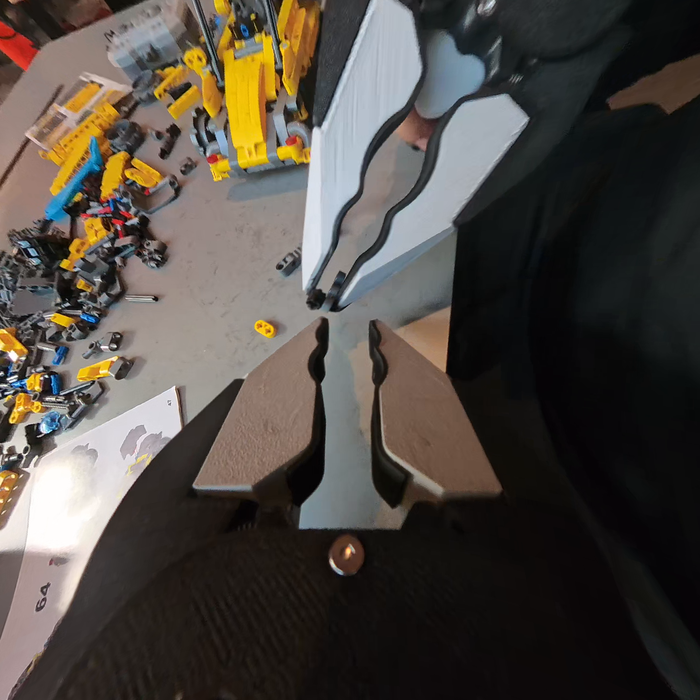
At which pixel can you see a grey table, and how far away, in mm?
[227, 242], 227 mm

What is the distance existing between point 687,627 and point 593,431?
108mm

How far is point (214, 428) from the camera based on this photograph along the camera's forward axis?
0.254 feet

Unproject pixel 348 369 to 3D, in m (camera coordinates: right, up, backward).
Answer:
(-0.001, -0.011, -0.165)

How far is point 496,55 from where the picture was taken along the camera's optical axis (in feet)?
0.330

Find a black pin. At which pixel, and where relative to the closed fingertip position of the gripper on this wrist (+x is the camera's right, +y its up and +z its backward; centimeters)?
(141,298), offset (-16.3, 2.5, -7.7)

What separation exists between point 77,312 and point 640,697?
13.65 inches

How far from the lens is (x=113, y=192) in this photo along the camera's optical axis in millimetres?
271

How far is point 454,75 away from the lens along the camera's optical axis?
11.7 cm

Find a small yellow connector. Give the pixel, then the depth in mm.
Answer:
(265, 327), 186 mm

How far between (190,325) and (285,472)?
0.592 ft

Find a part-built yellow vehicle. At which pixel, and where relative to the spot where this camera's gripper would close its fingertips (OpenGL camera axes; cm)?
[253,106], offset (-6.4, 14.7, -4.3)

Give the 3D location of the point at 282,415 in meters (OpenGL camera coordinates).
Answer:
(-0.019, -0.018, -0.082)

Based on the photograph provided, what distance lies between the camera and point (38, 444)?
0.698 feet

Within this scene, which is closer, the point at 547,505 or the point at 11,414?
the point at 547,505

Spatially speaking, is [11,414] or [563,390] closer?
[563,390]

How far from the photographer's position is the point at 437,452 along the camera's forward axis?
7.2 cm

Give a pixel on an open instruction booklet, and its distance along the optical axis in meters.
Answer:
(94, 473), 0.191 meters

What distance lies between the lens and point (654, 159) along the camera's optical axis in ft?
0.454

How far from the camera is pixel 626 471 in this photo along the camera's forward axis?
0.140m

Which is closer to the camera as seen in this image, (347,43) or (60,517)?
(347,43)

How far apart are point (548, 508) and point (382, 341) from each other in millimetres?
71
